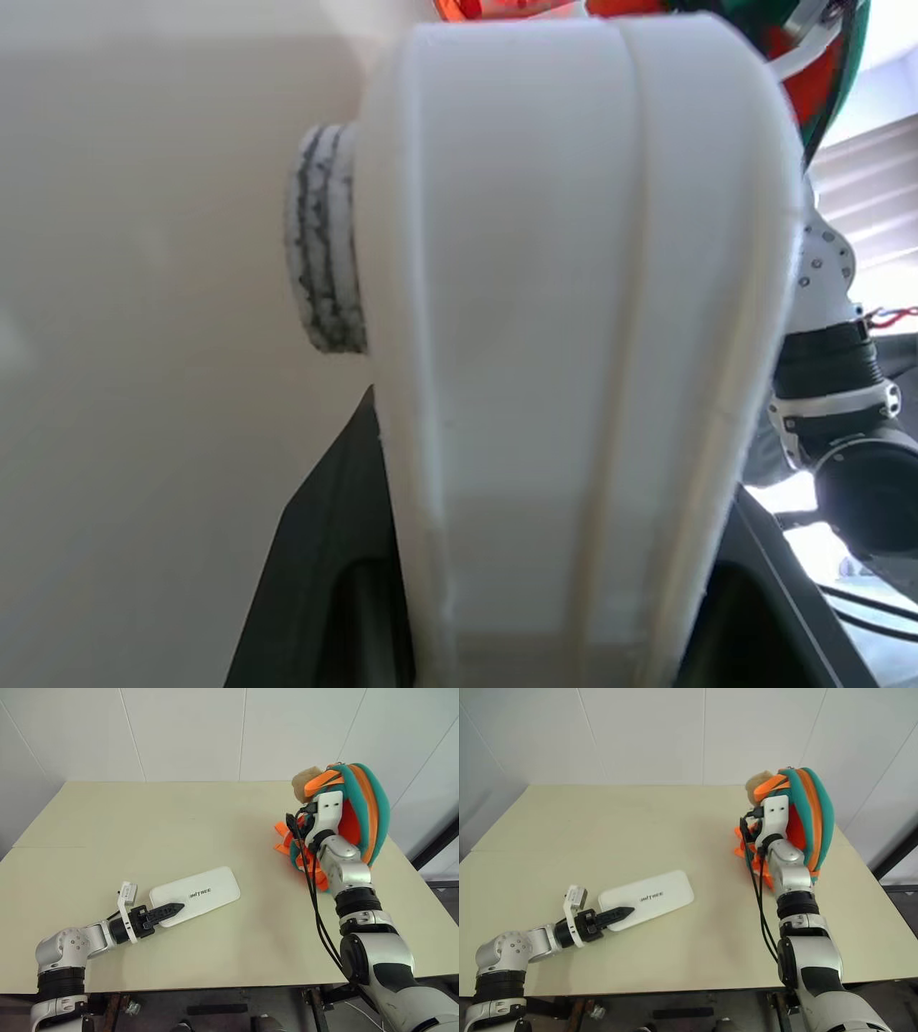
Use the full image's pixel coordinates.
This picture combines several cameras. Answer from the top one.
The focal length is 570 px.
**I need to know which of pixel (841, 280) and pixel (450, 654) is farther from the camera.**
Pixel (841, 280) is further away.

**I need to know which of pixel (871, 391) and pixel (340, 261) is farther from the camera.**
Pixel (871, 391) is further away.

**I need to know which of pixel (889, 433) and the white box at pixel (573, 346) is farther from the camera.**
Pixel (889, 433) is further away.

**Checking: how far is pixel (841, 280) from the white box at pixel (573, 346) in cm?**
Straight line: 30.8 cm.

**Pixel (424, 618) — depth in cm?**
Looks like 6.0 cm.

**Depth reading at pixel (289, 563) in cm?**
I'd estimate 6.1 cm.

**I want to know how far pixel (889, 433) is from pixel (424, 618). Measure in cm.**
They're about 33.1 cm apart.

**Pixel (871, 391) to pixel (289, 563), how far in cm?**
Looks like 33.7 cm.

